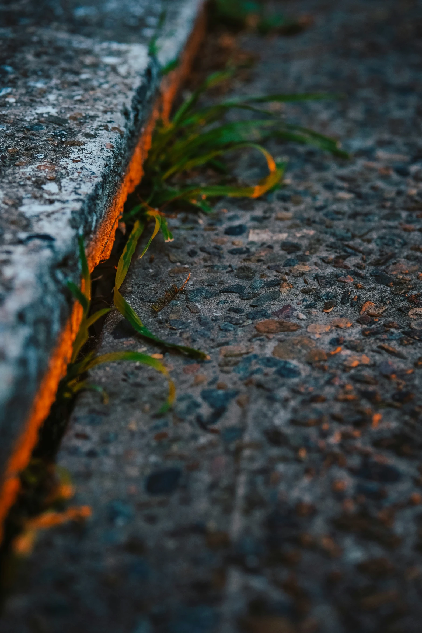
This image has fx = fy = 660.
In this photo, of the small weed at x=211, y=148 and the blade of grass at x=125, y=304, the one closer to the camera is the blade of grass.
